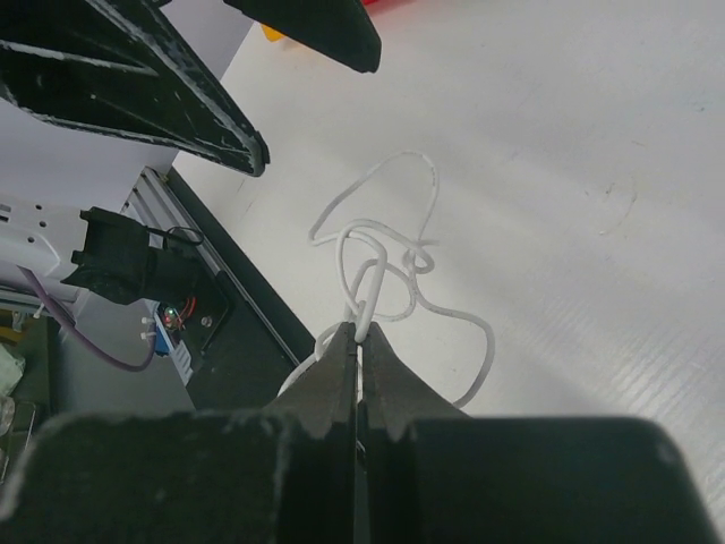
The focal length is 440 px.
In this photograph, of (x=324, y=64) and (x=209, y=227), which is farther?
(x=209, y=227)

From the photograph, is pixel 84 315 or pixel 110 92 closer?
pixel 110 92

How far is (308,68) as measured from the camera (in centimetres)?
54.2

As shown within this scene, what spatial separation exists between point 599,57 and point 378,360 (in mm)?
328

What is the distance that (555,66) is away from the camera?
340 millimetres

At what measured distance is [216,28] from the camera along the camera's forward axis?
2.324 ft

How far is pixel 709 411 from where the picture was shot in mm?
231

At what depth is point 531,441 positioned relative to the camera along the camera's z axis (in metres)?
0.032

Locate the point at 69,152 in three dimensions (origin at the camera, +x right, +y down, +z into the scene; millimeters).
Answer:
(-460, -196, 684)

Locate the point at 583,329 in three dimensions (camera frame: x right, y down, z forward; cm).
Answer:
(14.0, 3.2, 27.9)

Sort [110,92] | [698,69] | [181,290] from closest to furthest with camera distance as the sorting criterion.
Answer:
[110,92] → [698,69] → [181,290]

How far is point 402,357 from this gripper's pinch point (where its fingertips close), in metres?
0.211

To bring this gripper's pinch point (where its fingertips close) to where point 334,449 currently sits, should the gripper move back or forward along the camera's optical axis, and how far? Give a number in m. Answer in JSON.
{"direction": "back", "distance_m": 0.106}

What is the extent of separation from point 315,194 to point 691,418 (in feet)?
1.202

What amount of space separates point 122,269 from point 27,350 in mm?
531

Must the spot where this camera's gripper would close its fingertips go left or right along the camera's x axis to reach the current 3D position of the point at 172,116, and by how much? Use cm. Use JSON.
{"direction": "left", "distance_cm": 5.6}

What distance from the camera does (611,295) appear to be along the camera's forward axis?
274 millimetres

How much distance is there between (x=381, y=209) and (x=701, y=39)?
254 millimetres

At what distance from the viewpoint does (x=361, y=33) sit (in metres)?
0.162

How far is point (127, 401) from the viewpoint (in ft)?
1.937

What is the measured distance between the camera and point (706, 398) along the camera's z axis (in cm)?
23.3

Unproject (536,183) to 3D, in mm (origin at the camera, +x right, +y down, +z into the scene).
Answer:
(127, -70, 324)

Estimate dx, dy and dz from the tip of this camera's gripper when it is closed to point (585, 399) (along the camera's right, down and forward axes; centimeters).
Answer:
(13.6, 5.6, 11.8)

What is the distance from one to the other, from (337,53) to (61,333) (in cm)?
83.5

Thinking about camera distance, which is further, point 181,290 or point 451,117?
point 181,290

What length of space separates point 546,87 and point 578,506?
0.373m

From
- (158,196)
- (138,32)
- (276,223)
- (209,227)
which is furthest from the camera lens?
(158,196)
